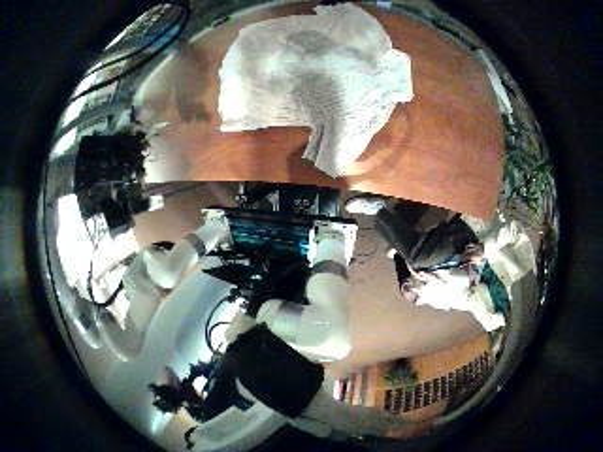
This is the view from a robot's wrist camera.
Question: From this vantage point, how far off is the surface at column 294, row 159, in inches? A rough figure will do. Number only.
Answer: 12

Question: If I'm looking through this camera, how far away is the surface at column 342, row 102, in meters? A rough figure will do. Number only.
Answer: 0.23

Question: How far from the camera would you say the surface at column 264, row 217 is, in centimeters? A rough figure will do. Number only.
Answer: 48

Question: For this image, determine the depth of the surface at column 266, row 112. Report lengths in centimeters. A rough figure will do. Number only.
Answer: 27

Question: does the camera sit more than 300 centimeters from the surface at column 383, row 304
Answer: nope

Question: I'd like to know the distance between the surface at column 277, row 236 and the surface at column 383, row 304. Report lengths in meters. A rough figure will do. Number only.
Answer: 1.76

